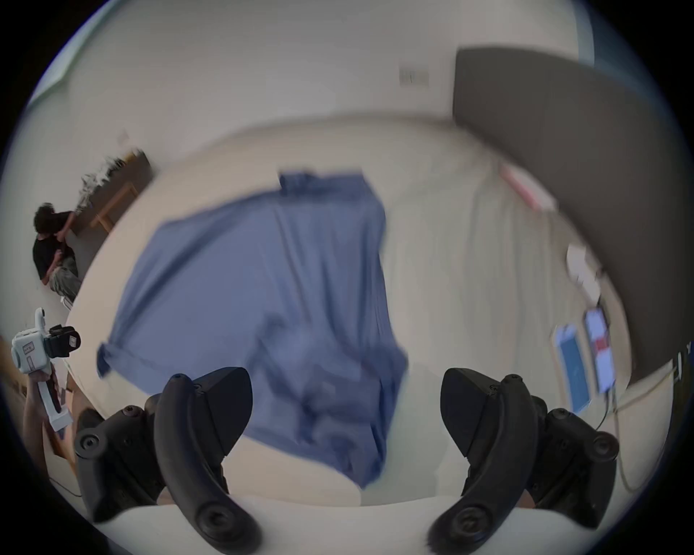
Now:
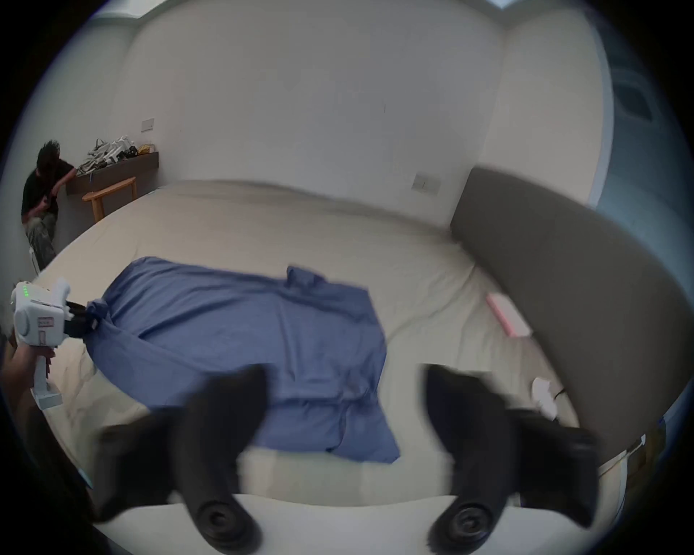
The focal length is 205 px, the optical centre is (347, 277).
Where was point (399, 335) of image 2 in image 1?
[401, 209]
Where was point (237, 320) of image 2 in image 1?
[240, 234]
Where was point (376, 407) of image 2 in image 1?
[381, 275]
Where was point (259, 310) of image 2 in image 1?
[259, 219]
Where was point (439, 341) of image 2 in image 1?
[448, 209]
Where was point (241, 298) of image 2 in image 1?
[242, 217]
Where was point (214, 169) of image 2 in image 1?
[199, 137]
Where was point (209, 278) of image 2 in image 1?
[213, 215]
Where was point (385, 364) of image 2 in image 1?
[388, 233]
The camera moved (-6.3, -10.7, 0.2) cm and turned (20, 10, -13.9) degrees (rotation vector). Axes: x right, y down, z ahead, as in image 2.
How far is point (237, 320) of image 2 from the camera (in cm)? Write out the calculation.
In image 1: (240, 234)
Lens distortion: too large to triangulate
Estimated depth: about 37.2 cm
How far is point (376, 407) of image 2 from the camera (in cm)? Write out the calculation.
In image 1: (381, 275)
Lens distortion: too large to triangulate
Estimated depth: about 29.5 cm
